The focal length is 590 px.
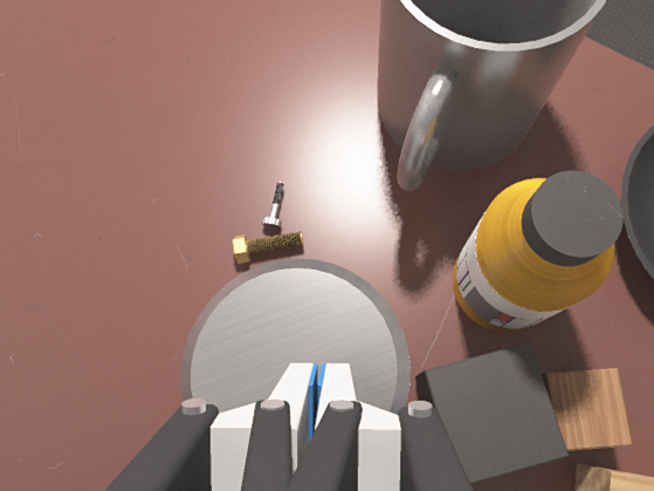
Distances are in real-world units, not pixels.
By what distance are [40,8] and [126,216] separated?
14.2 centimetres

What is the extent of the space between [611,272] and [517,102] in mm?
108

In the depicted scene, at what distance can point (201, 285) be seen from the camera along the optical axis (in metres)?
0.301

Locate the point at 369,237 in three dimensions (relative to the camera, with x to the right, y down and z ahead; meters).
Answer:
(0.022, -0.004, 0.303)

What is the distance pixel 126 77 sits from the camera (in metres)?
0.336

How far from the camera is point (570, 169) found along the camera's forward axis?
0.306m

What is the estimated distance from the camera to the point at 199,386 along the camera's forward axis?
16.8cm

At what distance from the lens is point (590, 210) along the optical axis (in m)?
0.189

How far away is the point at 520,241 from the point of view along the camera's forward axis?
20.5 centimetres

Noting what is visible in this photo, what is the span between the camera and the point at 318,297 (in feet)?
0.565

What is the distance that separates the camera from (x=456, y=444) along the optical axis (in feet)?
0.756

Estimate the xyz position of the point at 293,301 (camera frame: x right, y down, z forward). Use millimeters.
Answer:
(-10, 16, 172)

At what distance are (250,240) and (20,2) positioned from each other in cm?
20.2

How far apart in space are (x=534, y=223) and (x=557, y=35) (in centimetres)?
7.1
